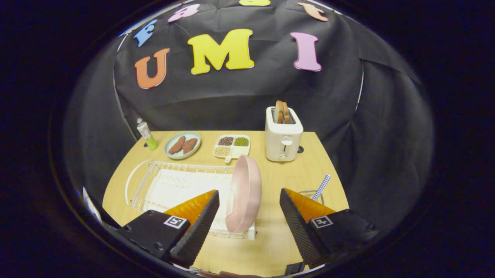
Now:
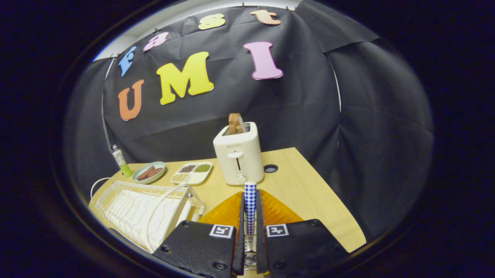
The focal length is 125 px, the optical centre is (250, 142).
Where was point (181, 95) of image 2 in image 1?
[218, 67]
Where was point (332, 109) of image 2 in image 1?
[350, 106]
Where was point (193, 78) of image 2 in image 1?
[233, 53]
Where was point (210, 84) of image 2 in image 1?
[250, 62]
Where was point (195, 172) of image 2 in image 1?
[235, 145]
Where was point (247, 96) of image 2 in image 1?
[285, 81]
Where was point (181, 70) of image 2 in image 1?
[219, 43]
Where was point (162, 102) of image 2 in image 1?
[194, 71]
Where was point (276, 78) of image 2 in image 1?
[314, 71]
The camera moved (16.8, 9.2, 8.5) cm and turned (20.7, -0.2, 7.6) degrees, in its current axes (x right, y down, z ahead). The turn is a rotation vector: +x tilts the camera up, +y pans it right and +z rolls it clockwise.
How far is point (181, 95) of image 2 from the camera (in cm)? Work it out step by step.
Match in image 1: (218, 67)
Lens distortion: too large to triangulate
Depth: about 55.8 cm
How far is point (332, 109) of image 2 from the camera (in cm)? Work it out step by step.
Match in image 1: (350, 106)
Lens distortion: too large to triangulate
Depth: about 60.8 cm
